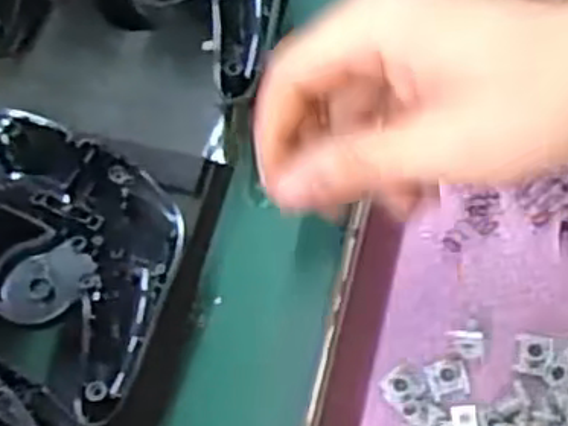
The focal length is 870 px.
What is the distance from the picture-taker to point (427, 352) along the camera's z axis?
451mm

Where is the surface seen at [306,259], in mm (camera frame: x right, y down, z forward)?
(10, 21, 389)

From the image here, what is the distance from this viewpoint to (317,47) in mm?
301

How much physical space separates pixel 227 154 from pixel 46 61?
3.93 inches

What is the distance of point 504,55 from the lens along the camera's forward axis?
0.29m

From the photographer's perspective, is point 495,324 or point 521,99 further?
point 495,324

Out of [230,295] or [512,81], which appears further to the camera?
[230,295]

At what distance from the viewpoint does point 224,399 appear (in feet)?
1.22

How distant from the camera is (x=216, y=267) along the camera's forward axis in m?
0.39

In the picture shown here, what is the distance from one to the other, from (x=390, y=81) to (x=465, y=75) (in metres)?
0.03

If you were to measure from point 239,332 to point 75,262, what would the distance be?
3.11 inches

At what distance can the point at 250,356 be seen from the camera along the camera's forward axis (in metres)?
0.38

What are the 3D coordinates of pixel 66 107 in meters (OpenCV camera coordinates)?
(-0.098, -0.047, 0.400)

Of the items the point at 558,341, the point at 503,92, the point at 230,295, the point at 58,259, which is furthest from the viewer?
the point at 558,341

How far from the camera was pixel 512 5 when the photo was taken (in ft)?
0.99

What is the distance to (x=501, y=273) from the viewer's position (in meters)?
0.46

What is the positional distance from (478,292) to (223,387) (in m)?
0.16

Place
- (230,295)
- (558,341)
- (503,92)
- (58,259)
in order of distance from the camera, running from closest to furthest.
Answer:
(503,92)
(58,259)
(230,295)
(558,341)

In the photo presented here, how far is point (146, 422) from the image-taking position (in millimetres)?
366

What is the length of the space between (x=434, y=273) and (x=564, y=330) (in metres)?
0.07

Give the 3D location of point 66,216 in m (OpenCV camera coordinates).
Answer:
(-0.094, 0.002, 0.382)

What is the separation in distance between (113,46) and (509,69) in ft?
0.64
